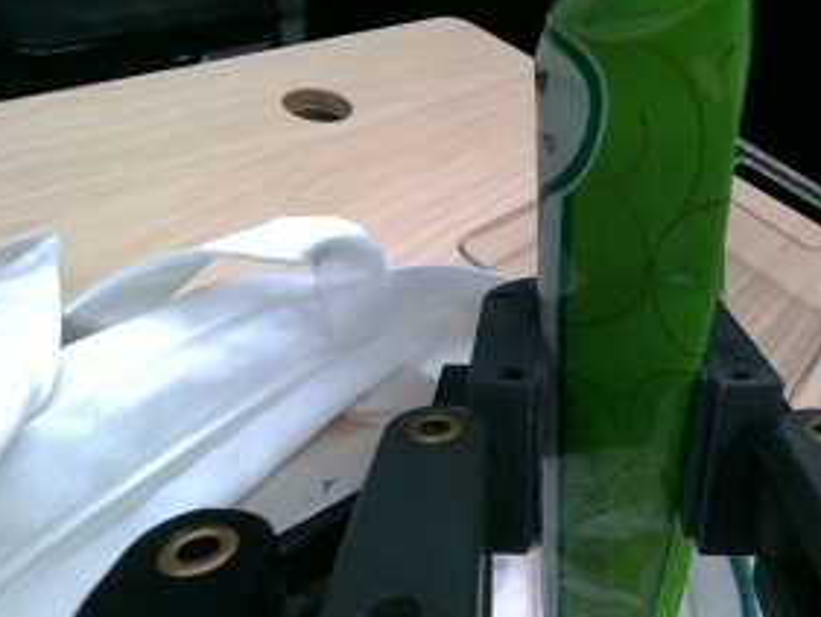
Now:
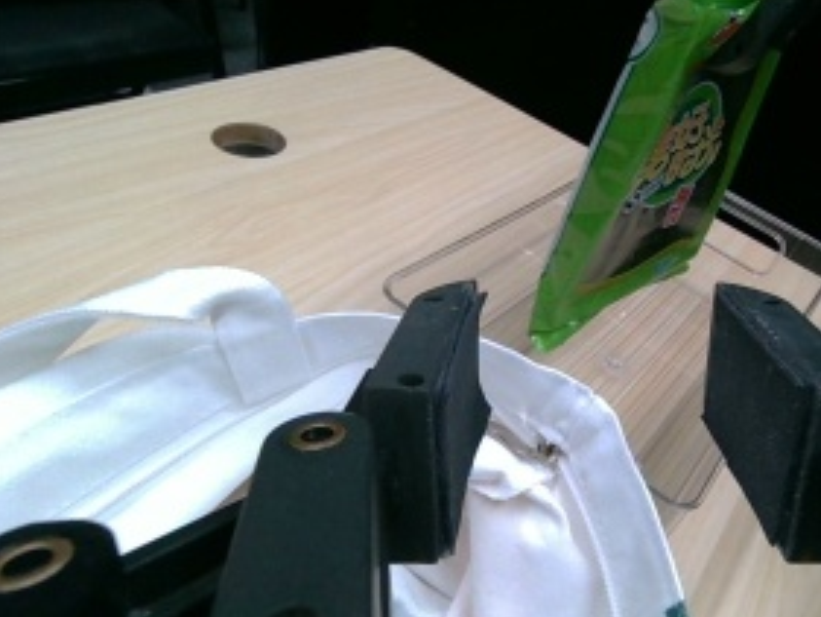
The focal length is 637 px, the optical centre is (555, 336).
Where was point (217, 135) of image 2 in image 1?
[288, 100]
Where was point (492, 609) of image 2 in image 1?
hidden
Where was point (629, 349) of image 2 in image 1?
hidden
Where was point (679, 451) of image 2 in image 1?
hidden
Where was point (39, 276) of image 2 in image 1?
[133, 227]
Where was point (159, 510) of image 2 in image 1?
[262, 435]
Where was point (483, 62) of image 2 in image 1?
[533, 35]
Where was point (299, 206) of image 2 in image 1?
[366, 169]
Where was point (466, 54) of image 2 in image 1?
[516, 26]
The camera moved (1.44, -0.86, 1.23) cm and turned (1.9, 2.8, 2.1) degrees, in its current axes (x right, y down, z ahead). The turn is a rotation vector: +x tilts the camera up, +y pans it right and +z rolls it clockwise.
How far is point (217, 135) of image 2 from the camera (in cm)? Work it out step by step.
Same point in image 1: (288, 100)
Lens distortion: small
With the camera's turn undone = (288, 100) rotated by (-1.9, -2.8, -2.1) degrees = (246, 129)
Parallax in x = 246 - 217 = 29 px
Pixels from centre = 246 - 555 = -309 px
Depth = (focal length * move right - pixels from centre * move ahead) / parallax = (637 * 1.44 - (-309) * 1.23) / 29 = (917.28 - (-380.07)) / 29 = 1297.35 / 29 = 44.7 cm
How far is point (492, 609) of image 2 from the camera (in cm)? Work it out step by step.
Same point in image 1: hidden, so can't triangulate
Depth ~ 21.9 cm
